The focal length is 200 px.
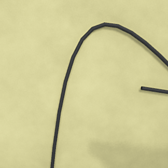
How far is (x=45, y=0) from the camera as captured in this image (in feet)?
0.79

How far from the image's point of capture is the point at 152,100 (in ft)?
0.89

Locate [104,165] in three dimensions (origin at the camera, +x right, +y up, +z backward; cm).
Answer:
(2.7, -11.3, -28.7)

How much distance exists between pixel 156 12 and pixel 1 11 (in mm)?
187

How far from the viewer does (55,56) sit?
253mm

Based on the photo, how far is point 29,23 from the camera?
243mm

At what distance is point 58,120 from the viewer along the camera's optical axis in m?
0.27

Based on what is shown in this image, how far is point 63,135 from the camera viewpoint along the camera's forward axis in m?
0.28

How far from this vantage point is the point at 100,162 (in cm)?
28.6

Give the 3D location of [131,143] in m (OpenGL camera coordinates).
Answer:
(0.063, -0.080, -0.283)

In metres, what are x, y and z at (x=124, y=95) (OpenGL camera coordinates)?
(0.052, -0.014, -0.269)

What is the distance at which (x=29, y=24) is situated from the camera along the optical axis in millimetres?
243

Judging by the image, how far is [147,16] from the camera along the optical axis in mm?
251
